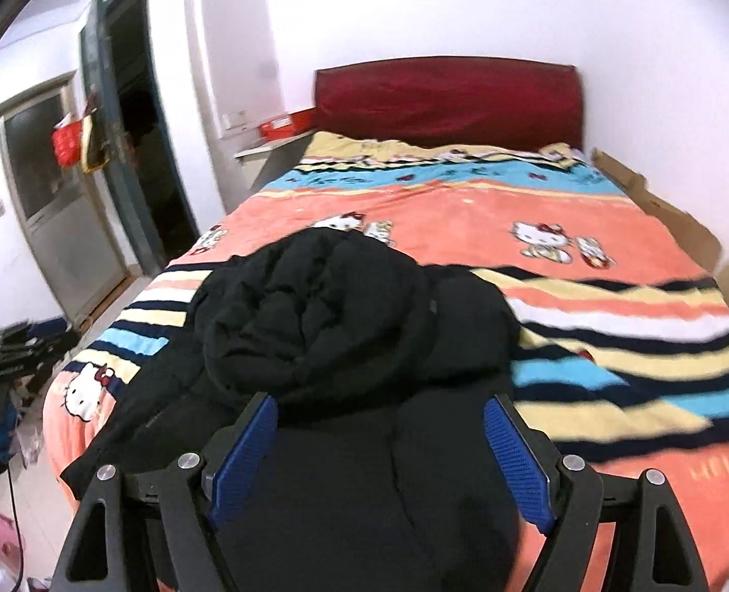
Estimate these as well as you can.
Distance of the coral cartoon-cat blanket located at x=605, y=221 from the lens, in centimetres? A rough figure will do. 68 centimetres
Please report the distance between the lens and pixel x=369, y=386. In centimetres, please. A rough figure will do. 29 centimetres
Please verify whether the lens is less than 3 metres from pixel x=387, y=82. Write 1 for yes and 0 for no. 1
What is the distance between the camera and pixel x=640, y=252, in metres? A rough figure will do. 0.53 metres
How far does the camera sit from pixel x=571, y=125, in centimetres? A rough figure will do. 120 centimetres
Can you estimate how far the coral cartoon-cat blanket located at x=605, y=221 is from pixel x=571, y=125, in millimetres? 934 millimetres
